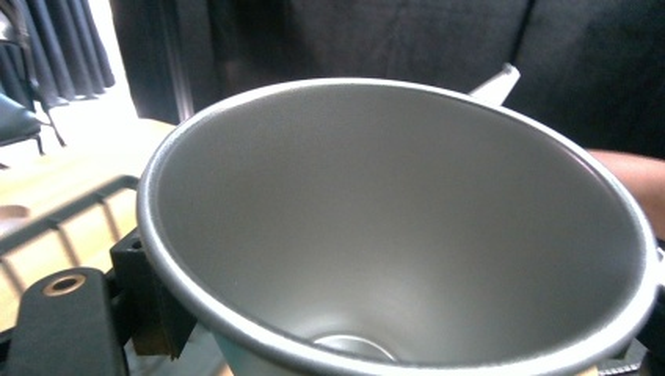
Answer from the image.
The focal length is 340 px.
The spot at 268,16 appears at a camera distance of 1.2 m.
In the real scene, the spot at 396,16 and the spot at 119,74 are separated by 1.8 m, point to point.
The picture puts the spot at 396,16 at a depth of 1.1 m.
The estimated depth of the spot at 253,52 from the camera is 1.3 m.
Between the spot at 635,21 and the spot at 121,50, the one that lies farther from the camera is the spot at 121,50.
